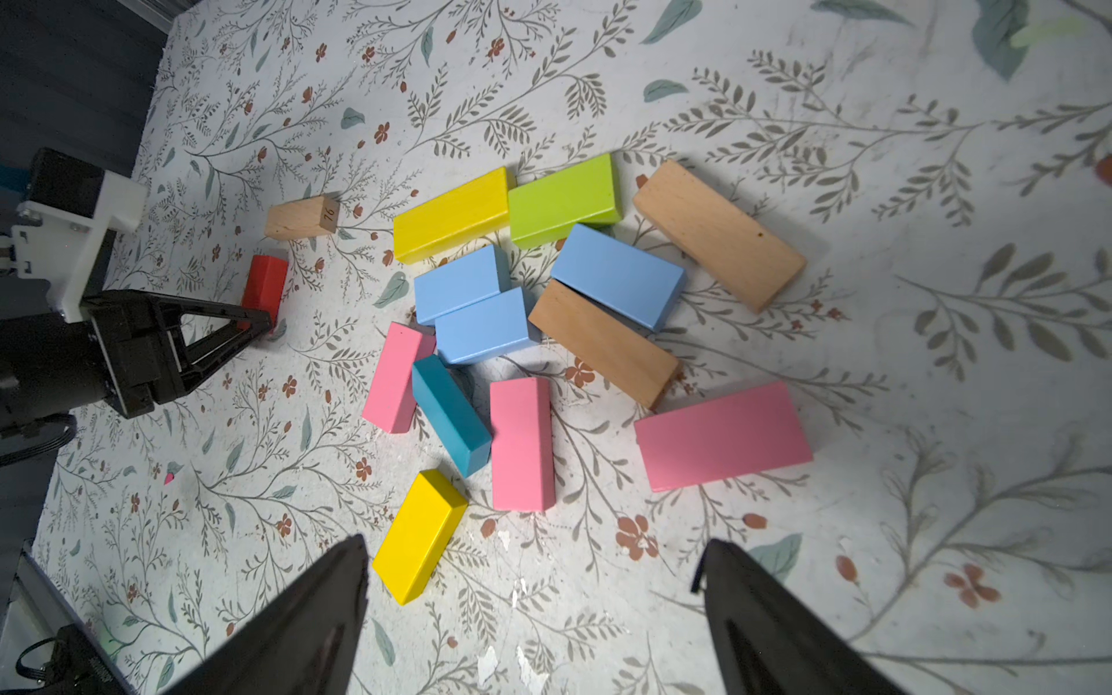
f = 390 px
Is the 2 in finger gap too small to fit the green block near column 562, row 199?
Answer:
no
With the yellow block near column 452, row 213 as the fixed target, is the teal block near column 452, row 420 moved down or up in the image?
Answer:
up
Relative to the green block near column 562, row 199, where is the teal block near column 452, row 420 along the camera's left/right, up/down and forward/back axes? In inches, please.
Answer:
left by 2.2 in, then down by 4.3 in, then back by 0.3 in
